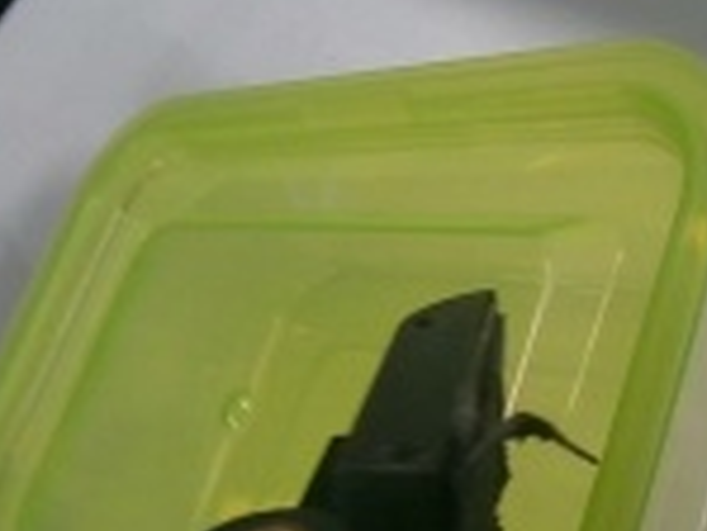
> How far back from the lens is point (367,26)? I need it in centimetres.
27.4 centimetres.
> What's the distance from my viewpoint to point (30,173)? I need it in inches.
15.1 inches.
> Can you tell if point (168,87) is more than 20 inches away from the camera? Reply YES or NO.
NO.
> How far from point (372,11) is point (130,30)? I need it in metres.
0.132 metres.
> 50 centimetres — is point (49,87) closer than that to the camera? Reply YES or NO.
YES.
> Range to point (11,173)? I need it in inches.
15.5 inches.
